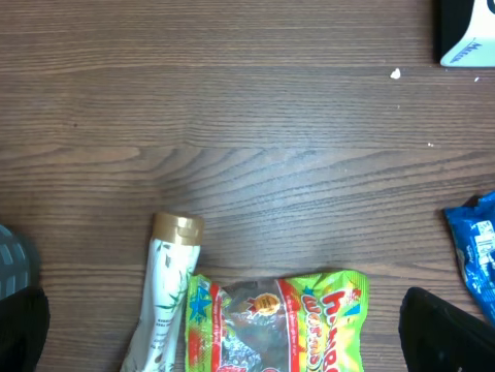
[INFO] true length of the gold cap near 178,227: 4.5 centimeters
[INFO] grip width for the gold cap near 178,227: 2.8 centimeters
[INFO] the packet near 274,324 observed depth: 30.5 centimeters
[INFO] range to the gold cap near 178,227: 30.3 centimeters
